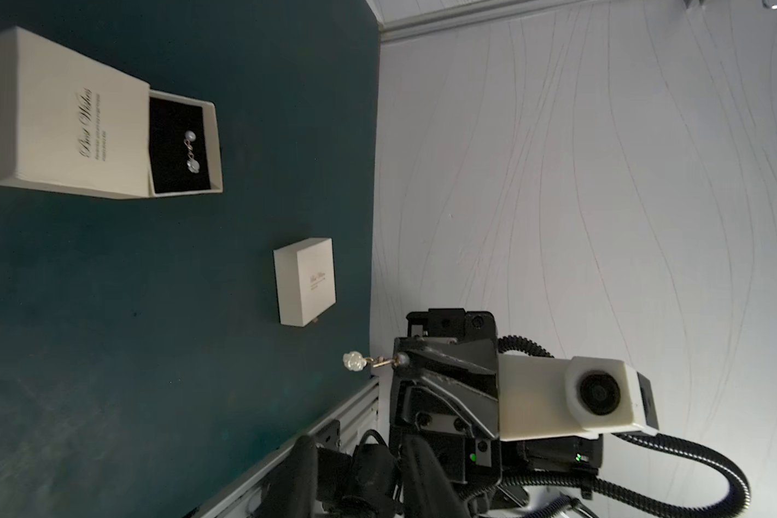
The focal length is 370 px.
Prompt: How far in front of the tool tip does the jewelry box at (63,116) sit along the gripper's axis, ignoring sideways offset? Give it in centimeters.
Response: approximately 16.4 centimeters

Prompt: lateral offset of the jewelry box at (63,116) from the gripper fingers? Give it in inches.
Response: left by 6.9 inches

